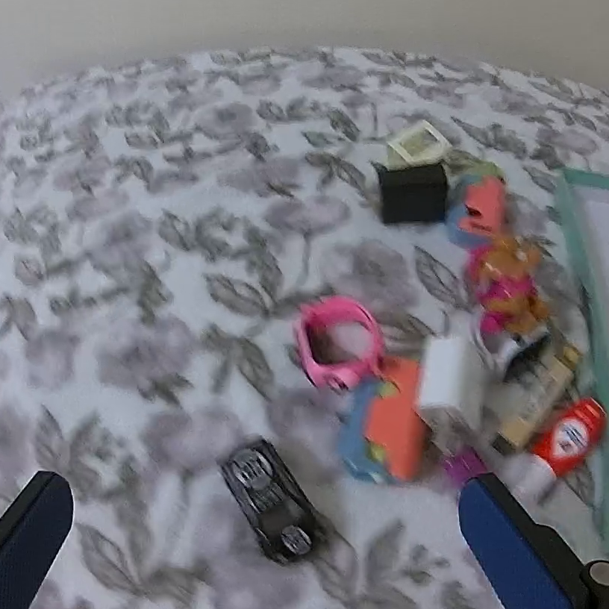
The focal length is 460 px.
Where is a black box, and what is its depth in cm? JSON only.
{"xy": [411, 192], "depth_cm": 30.7}
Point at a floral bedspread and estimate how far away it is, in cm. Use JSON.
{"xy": [116, 250], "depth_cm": 37.6}
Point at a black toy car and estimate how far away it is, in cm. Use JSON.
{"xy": [275, 510], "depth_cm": 22.2}
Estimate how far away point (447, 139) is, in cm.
37.8
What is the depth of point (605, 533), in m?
0.191
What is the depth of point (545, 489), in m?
0.217
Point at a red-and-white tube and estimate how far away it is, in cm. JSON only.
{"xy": [569, 435], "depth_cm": 21.3}
